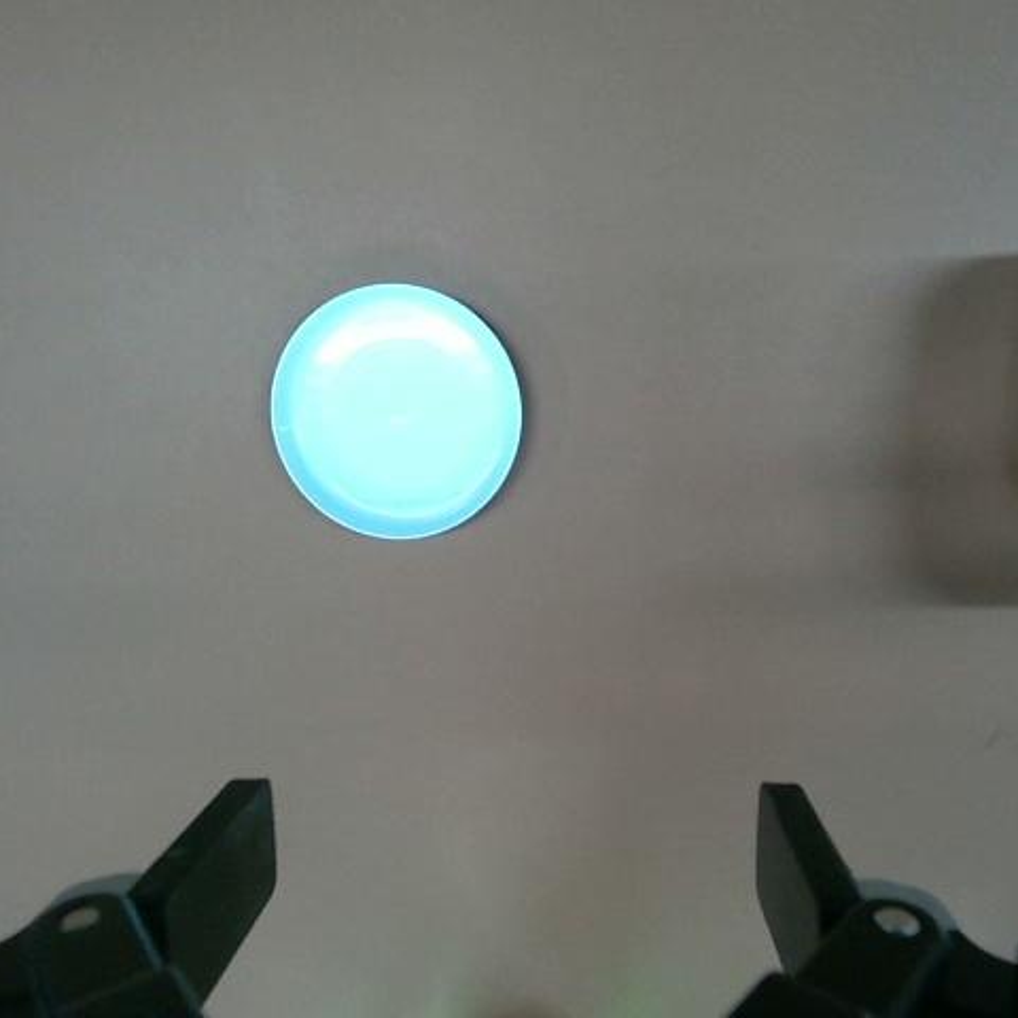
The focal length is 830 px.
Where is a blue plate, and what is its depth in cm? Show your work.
Pixel: (397, 401)
Edge pixels: (396, 285), (396, 537)
Apparent size = 537 - 285 = 252 px
Physical size ≈ 18.3 cm
Depth = focal length * physical size / apparent size = 830 * 18.3 / 252 = 60.3 cm
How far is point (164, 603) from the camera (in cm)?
64.7
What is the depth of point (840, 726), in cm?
64.0
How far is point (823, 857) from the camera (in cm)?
12.1
